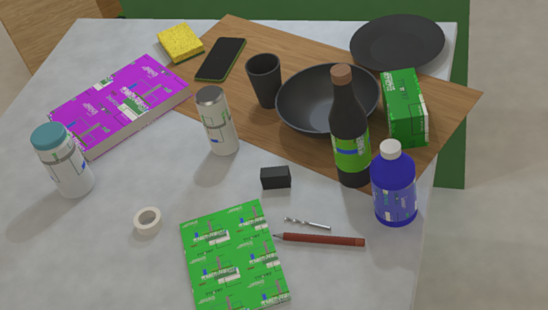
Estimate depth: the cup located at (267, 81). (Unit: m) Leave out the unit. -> 1.23
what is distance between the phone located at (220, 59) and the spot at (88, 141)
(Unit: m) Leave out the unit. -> 0.33
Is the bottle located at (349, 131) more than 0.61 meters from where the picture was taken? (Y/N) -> Y
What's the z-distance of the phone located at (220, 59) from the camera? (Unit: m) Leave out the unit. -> 1.42
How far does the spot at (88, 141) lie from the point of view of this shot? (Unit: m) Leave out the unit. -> 1.28
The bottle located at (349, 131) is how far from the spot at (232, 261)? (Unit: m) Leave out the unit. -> 0.27
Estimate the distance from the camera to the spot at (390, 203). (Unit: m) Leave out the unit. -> 1.00
